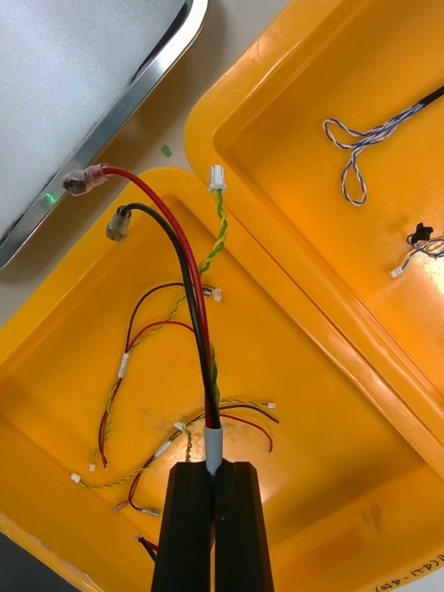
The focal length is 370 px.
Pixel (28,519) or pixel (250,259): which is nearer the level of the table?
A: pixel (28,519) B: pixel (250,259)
A
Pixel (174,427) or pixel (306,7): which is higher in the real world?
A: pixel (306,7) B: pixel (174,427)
A
